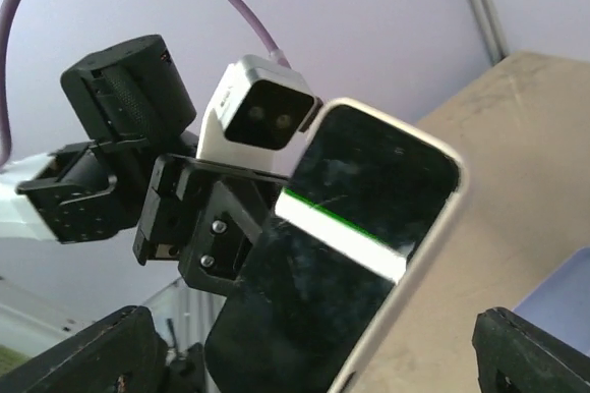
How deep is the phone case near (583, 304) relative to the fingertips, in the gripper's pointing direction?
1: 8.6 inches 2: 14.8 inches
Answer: 1
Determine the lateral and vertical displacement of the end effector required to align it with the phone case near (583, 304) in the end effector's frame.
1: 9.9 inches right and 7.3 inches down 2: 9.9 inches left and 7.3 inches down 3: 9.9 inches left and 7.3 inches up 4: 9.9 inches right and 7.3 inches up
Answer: 1
